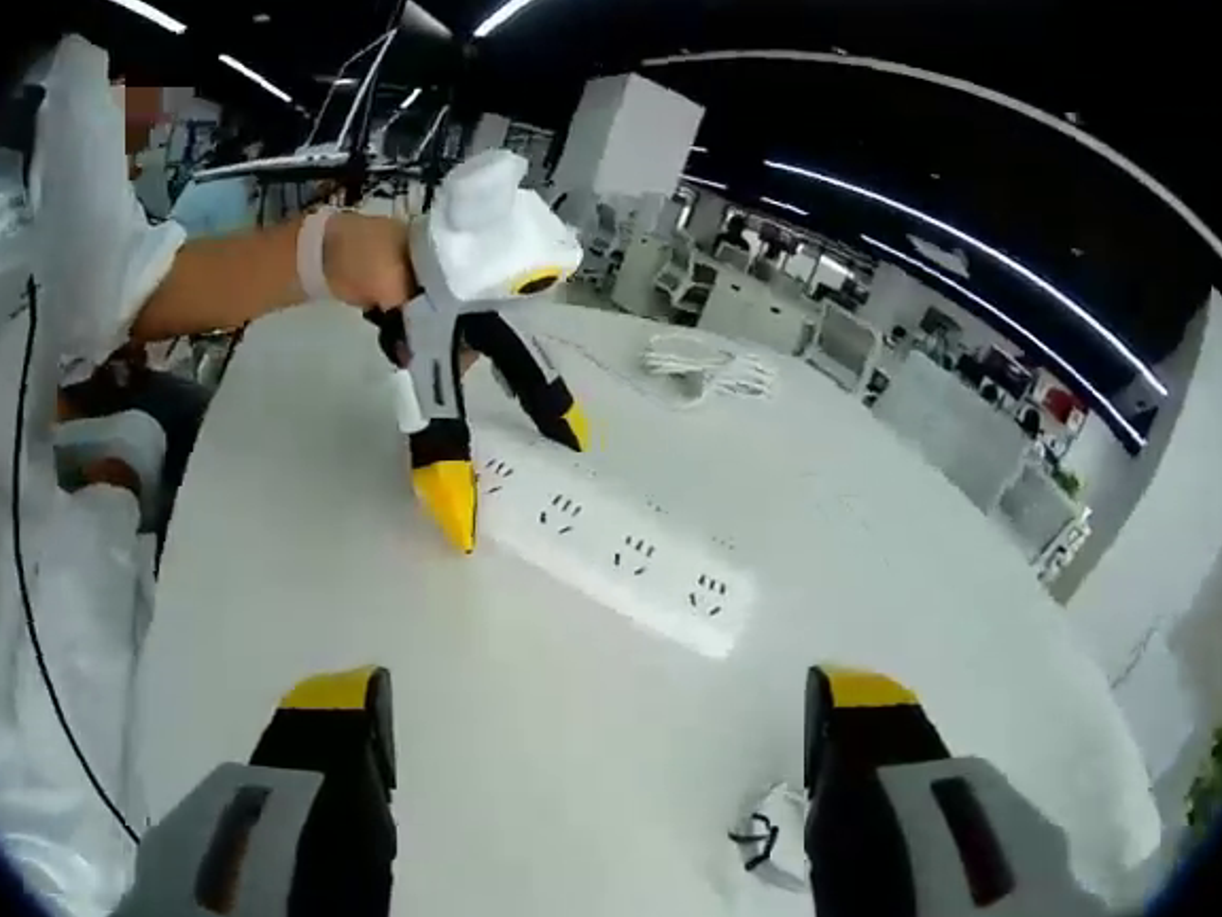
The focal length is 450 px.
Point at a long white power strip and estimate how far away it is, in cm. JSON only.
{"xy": [554, 516], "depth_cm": 24.3}
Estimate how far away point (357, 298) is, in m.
0.22
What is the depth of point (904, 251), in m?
3.90
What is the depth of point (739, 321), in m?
2.84
